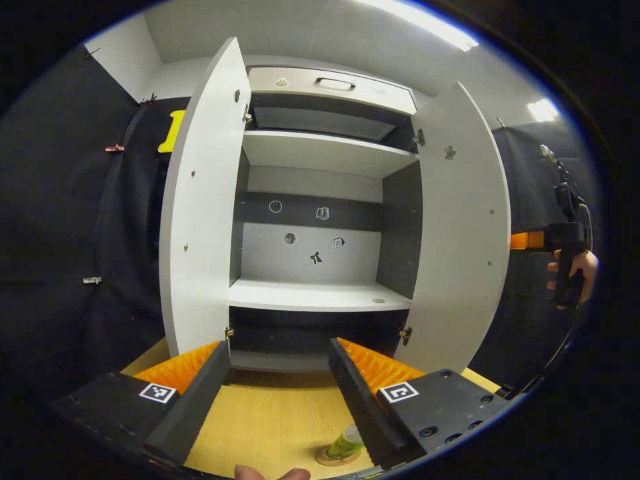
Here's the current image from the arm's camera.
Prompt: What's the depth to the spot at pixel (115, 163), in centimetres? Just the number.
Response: 59.3

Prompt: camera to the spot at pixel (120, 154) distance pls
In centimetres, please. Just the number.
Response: 60.3

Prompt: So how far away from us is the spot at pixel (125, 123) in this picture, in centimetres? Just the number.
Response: 59.8

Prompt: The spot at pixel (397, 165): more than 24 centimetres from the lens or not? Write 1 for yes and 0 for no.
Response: 1

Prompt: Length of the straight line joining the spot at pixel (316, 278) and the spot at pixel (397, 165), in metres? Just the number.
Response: 0.512

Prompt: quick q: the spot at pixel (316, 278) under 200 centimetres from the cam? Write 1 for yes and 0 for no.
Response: 1

